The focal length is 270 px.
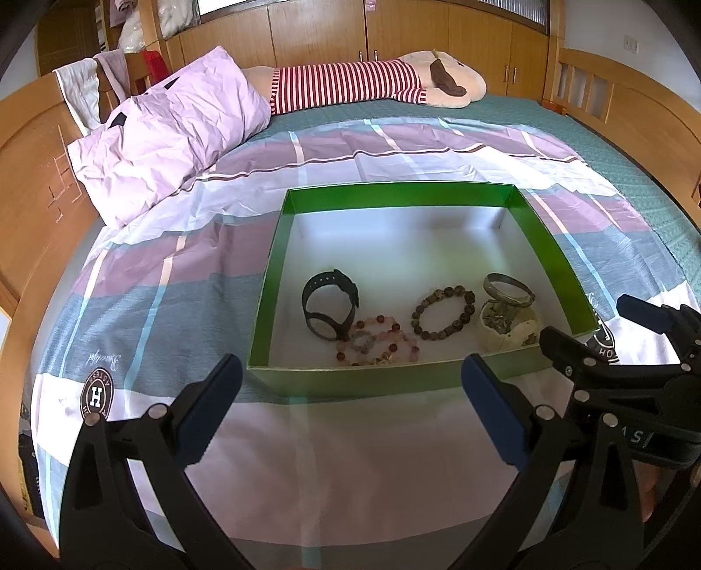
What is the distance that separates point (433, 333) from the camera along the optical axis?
233 millimetres

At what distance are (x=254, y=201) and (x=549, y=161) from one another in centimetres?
65.6

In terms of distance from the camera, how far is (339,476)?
164mm

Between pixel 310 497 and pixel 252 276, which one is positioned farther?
pixel 252 276

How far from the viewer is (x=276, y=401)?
205mm

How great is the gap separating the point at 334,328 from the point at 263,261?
5.73 inches

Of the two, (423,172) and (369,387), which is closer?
(369,387)

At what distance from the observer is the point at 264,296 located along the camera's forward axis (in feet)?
0.644

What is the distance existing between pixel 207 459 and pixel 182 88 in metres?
0.750

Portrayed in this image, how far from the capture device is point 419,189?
0.279 metres

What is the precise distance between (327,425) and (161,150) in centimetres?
58.6

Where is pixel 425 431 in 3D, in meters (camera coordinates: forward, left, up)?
(0.183, -0.058, -0.120)

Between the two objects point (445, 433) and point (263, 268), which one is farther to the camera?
point (263, 268)

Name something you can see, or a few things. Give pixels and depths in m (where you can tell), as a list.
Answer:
- black watch [329, 302]: 0.264 m
- pink bead bracelet [376, 344]
- wooden headboard [34, 175]
- bed [145, 280]: 0.307 m
- green box [272, 280]: 0.218 m
- pink pillow [175, 136]: 0.416 m

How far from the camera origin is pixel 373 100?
791mm

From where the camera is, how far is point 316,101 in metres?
0.742

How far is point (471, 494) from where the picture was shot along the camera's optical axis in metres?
0.142

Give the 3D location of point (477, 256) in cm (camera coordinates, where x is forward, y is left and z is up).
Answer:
(29.2, -14.9, 2.7)
